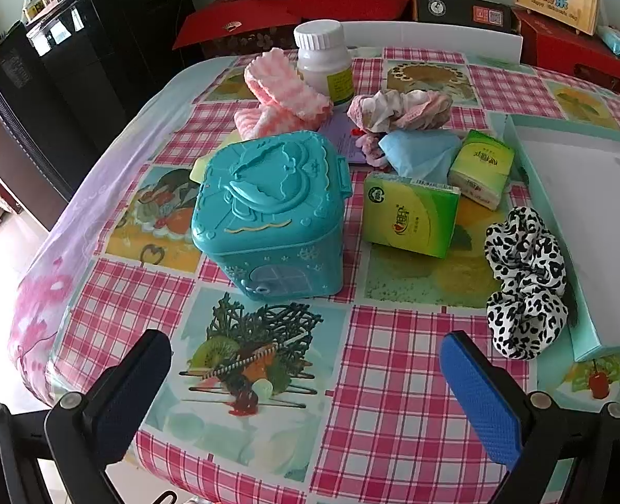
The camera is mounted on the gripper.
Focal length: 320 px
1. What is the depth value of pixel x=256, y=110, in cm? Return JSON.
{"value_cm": 33.1}
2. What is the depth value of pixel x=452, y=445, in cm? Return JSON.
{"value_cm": 14.3}
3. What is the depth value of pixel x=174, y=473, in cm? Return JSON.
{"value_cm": 15.6}
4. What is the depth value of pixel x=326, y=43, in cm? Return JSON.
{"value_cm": 26.3}
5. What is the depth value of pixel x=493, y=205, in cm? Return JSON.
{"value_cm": 22.1}
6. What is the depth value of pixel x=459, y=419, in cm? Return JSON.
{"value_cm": 15.1}
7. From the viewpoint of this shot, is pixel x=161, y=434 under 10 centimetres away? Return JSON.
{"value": false}
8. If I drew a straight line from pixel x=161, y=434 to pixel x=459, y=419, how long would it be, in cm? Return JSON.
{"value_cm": 18.7}
